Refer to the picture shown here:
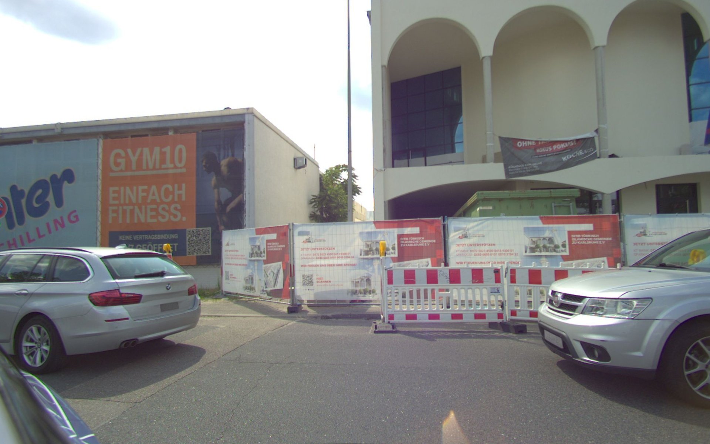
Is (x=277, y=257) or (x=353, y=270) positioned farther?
(x=277, y=257)

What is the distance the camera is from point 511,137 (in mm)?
14854

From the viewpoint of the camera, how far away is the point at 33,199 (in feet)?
59.9

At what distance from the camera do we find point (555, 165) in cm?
1445

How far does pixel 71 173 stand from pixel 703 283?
882 inches

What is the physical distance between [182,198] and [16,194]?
903cm

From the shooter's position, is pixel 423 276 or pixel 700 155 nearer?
pixel 423 276

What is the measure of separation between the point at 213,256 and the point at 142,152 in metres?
6.02

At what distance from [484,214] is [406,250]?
2.86 metres

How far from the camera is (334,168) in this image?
2866 cm

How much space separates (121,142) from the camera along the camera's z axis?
17709mm

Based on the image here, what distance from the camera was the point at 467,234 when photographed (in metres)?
7.84

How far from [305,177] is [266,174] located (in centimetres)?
672

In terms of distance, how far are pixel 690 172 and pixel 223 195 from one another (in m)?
18.6

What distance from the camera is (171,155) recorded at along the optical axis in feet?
56.4

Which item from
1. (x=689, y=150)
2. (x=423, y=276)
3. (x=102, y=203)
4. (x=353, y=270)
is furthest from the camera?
(x=102, y=203)

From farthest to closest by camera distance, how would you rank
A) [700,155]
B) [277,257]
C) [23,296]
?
[700,155] > [277,257] > [23,296]

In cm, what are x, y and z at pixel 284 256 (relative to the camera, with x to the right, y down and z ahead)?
(-156, 82, 878)

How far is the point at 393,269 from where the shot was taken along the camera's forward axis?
657cm

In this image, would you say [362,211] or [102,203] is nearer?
[102,203]

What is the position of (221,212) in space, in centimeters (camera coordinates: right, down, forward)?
(-577, -37, 1664)

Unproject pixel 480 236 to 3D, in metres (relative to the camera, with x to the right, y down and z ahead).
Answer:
(2.78, 0.34, 7.82)

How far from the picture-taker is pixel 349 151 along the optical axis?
10.1m
